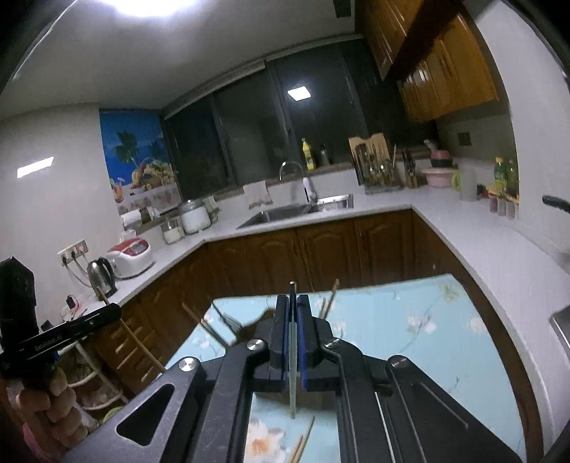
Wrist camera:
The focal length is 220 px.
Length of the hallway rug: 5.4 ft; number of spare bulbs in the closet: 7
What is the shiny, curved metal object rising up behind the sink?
It is a kitchen faucet.
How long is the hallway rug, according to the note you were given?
5.4 ft
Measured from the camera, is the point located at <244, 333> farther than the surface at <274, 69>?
No.
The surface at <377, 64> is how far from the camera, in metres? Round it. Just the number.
1.2
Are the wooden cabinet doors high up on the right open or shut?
The upper cabinet doors are shut.
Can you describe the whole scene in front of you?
You are in a kitchen with dark wooden cabinets and a pale countertop that runs around the room, with a sink below a dark window. In the middle is a table with a light blue floral covering, and a dark box-like holder with long thin sticks stands on it. A hand holding a black device is visible at the left edge.
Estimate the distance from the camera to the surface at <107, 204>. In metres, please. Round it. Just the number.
1.2
